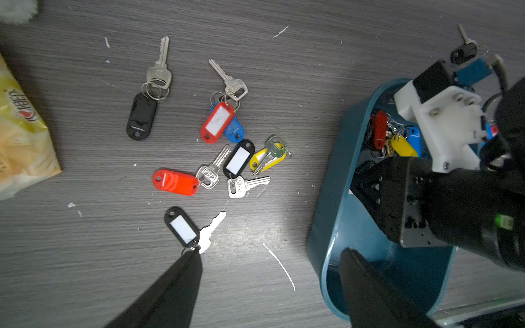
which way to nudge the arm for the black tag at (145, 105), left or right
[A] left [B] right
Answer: A
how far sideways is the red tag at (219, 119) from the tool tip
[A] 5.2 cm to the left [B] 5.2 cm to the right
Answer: A
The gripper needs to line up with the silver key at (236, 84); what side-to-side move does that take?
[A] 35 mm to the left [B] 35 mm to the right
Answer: A
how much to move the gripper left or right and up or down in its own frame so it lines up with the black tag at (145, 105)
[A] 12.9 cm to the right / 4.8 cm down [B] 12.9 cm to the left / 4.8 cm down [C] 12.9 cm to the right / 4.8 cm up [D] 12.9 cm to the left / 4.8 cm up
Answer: D
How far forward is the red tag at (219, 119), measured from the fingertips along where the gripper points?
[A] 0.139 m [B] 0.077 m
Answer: A
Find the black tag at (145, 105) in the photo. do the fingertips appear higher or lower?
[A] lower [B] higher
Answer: A
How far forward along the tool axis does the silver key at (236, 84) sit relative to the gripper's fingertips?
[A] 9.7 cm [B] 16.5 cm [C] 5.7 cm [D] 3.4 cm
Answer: B
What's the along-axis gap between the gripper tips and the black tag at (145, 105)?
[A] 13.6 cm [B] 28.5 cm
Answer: A
